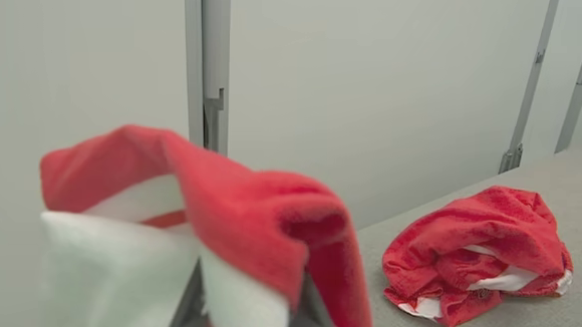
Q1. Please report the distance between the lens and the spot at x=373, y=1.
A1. Depth: 91.5 centimetres.

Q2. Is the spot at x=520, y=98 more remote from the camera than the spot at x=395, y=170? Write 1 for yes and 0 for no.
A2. 1

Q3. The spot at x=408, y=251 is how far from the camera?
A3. 51.9 centimetres from the camera.

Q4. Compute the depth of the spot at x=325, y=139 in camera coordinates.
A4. Somewhere near 95.6 centimetres.

